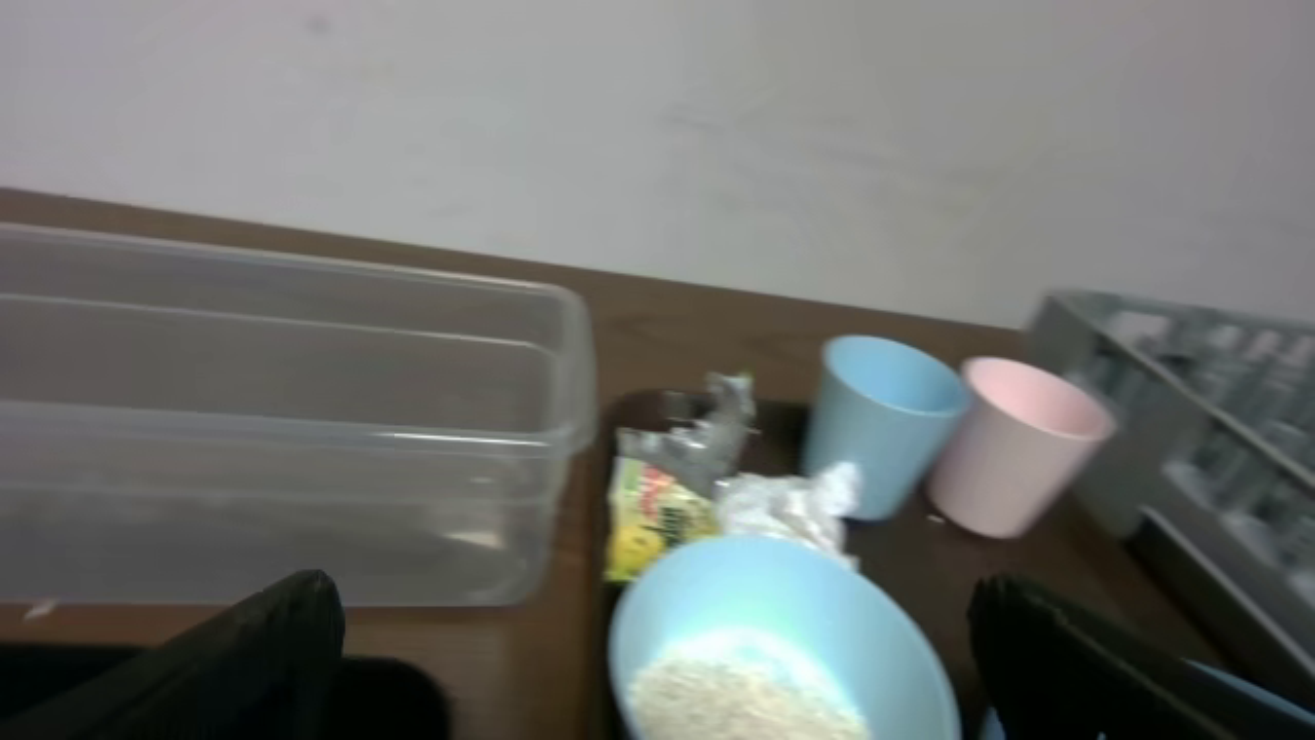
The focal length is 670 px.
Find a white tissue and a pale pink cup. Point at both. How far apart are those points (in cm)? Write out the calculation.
White tissue: at (792, 506), depth ≈ 33.5 cm
Pale pink cup: at (1034, 430), depth ≈ 33.1 cm
Difference across the image ≈ 12.7 cm
Depth difference = 33.5 - 33.1 = 0.4 cm
Total distance = √(difference across the image² + depth difference²) = √(12.7² + 0.4²) = 12.7 cm
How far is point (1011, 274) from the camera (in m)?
0.649
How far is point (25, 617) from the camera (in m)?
0.243
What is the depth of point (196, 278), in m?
0.312
